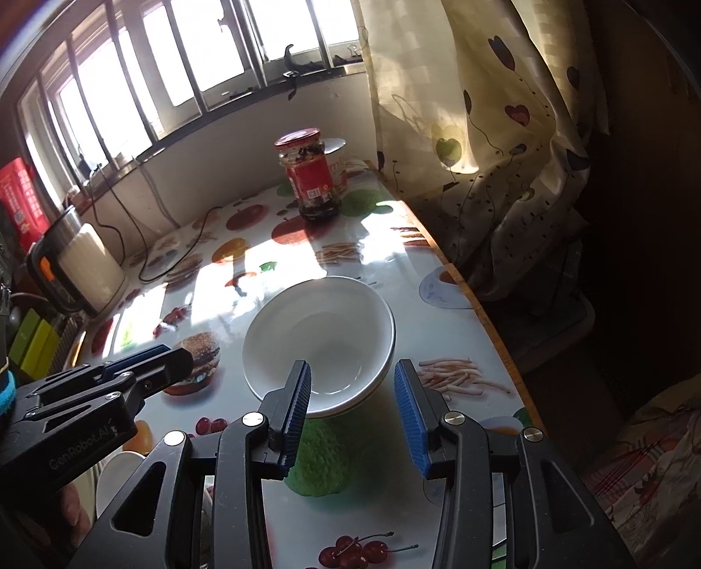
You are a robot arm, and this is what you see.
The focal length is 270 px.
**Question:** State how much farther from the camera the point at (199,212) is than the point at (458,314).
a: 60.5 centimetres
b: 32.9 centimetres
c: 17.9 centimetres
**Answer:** b: 32.9 centimetres

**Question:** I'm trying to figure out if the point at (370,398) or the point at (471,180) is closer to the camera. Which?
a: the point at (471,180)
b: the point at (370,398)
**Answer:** b: the point at (370,398)

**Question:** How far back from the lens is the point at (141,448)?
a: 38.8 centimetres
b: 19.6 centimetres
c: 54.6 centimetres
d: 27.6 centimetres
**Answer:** b: 19.6 centimetres

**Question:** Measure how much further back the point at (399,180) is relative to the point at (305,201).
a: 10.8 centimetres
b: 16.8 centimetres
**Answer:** a: 10.8 centimetres

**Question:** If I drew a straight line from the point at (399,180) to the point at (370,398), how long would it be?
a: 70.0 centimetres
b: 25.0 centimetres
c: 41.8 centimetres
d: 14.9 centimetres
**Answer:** c: 41.8 centimetres

